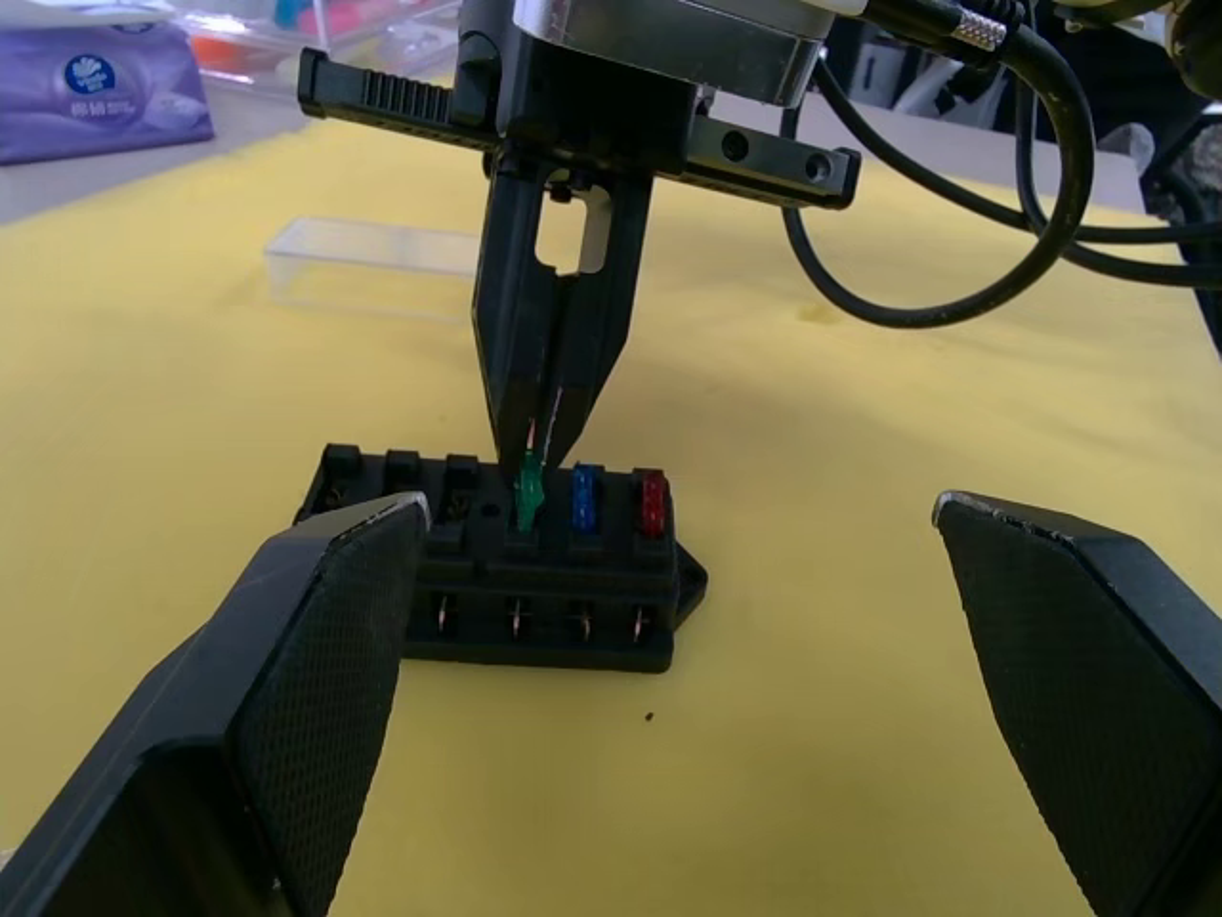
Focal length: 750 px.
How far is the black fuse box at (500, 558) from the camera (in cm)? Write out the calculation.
Actual span ≈ 4.3 cm
Edge pixels: (492, 663), (507, 486)
Span in the image = √((507 − 492)² + (663 − 486)²) = 178 px
Depth = focal length × actual span ÷ span in the image = 750 × 4.3 ÷ 178 = 18.1 cm
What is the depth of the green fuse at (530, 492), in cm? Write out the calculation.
Actual span ≈ 1.8 cm
Edge pixels: (530, 451), (530, 528)
Span in the image = 528 − 451 = 77 px
Depth = focal length × actual span ÷ span in the image = 750 × 1.8 ÷ 77 = 17.5 cm
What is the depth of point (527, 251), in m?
0.16
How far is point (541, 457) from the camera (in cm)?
18.3
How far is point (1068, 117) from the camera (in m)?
0.15
